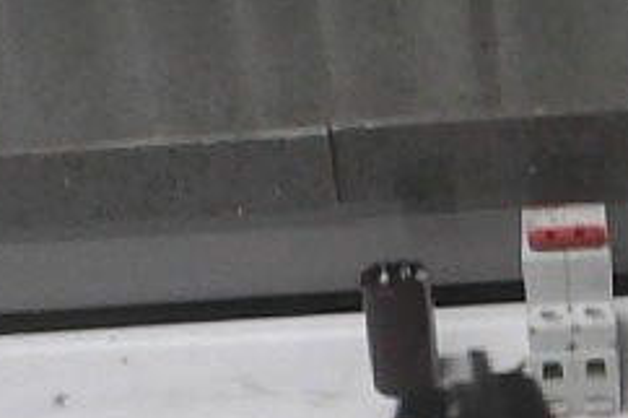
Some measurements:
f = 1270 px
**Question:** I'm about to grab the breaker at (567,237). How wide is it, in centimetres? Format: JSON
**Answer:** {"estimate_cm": 3.4}

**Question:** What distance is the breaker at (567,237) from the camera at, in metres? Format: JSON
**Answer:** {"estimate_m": 0.513}

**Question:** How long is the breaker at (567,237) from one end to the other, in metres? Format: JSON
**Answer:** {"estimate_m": 0.085}

